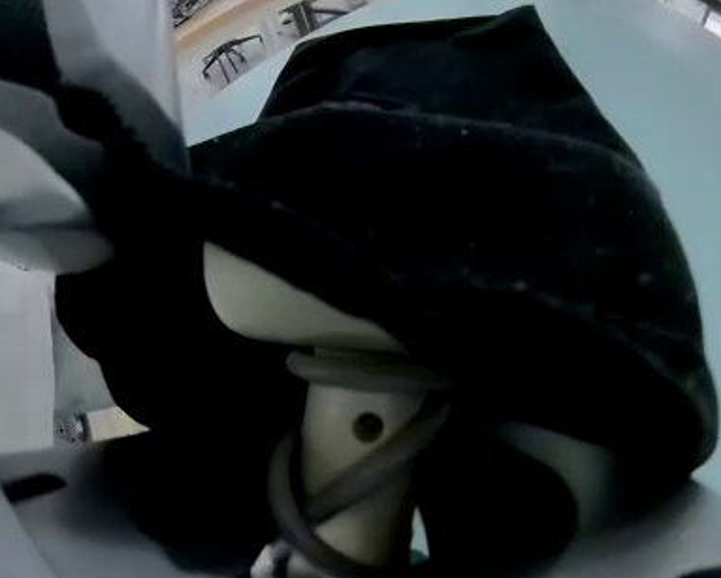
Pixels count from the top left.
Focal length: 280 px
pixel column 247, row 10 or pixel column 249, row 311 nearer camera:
pixel column 249, row 311
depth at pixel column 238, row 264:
0.076 m
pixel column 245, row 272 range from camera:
0.076 m
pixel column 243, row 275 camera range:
0.076 m
